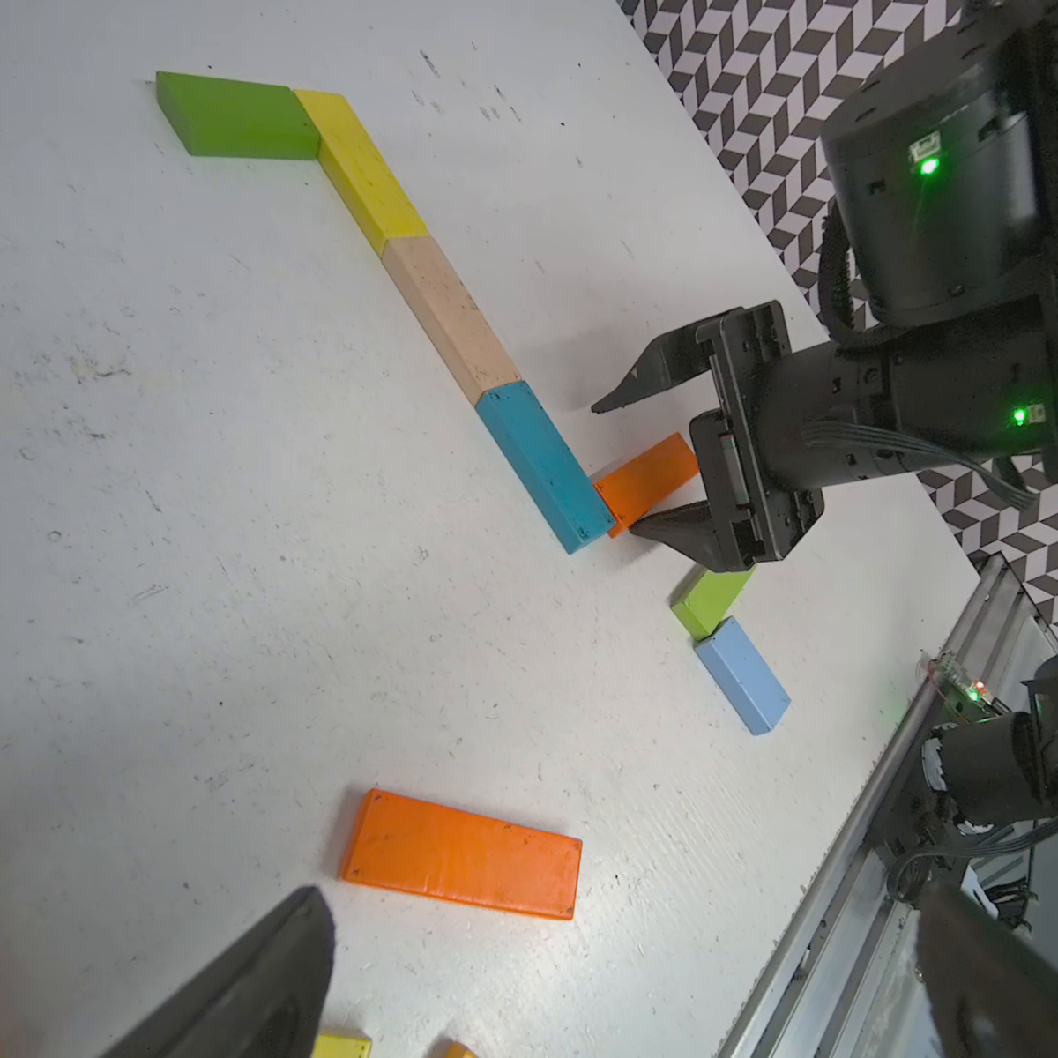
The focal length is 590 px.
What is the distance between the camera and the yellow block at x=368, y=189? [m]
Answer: Close to 0.316 m.
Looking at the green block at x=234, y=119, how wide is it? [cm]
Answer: Maybe 3.7 cm.
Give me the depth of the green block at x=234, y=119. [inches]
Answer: Maybe 11.1 in.
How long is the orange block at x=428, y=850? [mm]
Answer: 90 mm end to end.
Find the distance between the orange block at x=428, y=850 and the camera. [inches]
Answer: It's about 8.5 in away.
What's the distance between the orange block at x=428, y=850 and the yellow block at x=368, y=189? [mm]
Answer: approx 308 mm
